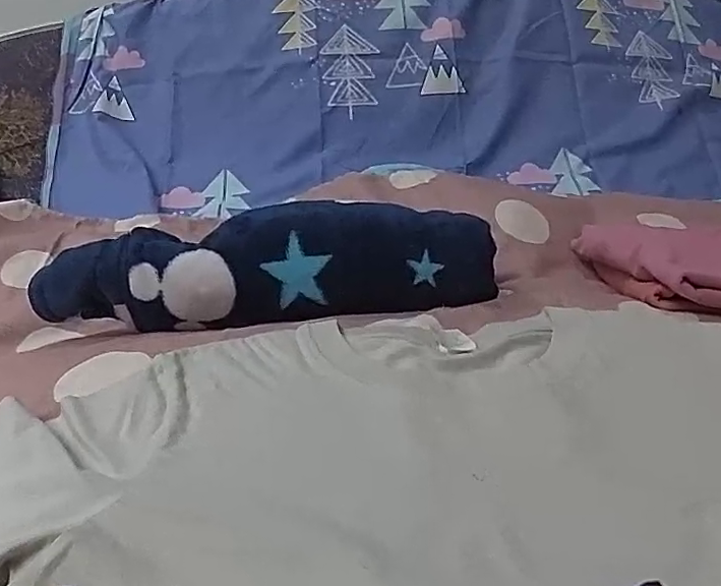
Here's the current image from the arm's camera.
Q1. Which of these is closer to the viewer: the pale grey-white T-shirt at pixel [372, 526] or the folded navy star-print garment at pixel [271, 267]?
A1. the pale grey-white T-shirt

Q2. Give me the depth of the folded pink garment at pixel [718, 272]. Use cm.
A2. around 43.7 cm

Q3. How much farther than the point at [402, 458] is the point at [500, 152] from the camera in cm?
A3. around 77.5 cm

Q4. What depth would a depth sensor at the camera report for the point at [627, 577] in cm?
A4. around 21.9 cm

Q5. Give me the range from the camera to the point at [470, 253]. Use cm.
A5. around 46.4 cm

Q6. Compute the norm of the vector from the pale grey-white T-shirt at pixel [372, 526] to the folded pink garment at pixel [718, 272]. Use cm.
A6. around 35.1 cm

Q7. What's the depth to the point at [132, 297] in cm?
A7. around 47.9 cm

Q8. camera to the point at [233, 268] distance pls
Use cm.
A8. around 47.0 cm

